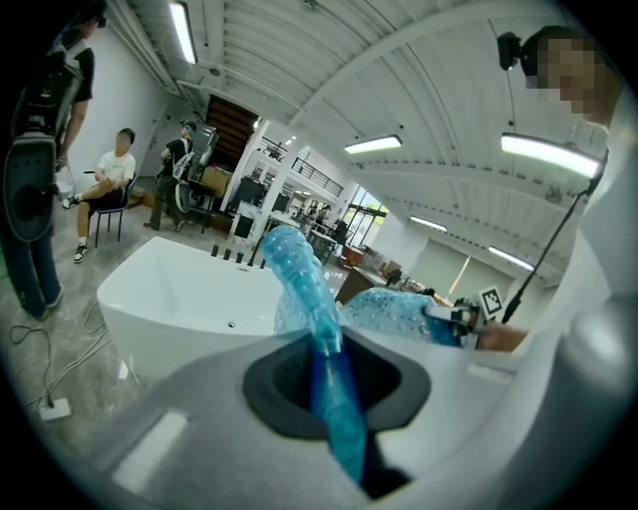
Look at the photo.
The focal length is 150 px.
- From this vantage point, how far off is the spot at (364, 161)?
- About 326.9 centimeters.
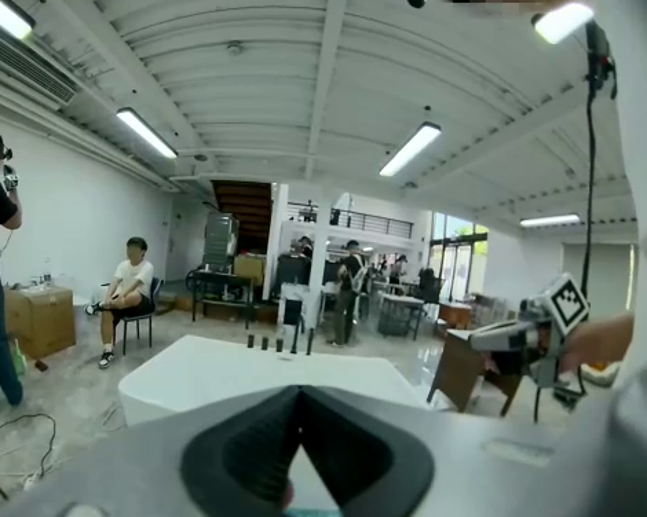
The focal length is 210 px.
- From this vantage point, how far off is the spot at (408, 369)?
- About 251.5 centimeters.
